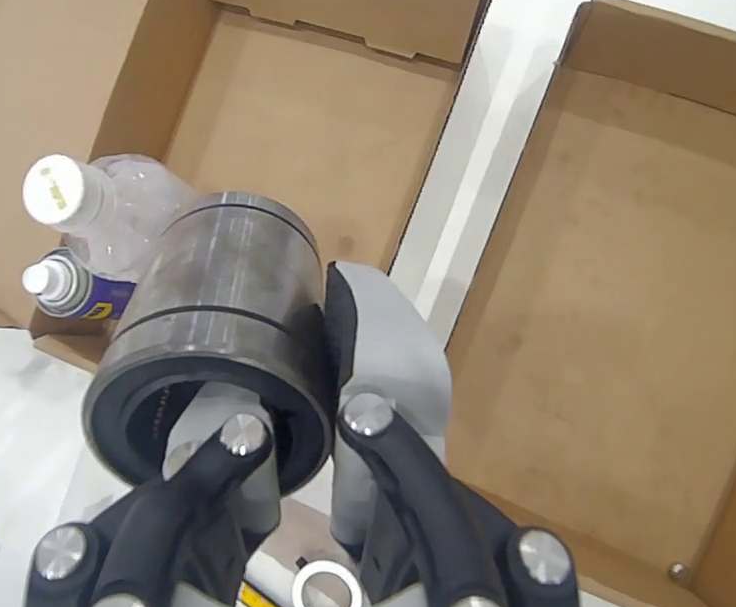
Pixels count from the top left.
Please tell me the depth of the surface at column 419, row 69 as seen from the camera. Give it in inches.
About 14.0 inches.
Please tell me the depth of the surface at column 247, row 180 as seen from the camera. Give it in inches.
About 14.2 inches.
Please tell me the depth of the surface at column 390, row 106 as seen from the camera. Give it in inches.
About 14.0 inches.
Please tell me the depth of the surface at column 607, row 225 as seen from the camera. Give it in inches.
About 13.4 inches.
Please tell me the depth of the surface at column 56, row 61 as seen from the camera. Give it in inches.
About 13.1 inches.
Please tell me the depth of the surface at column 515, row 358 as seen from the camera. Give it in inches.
About 13.4 inches.
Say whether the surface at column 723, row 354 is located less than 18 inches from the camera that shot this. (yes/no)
Yes.
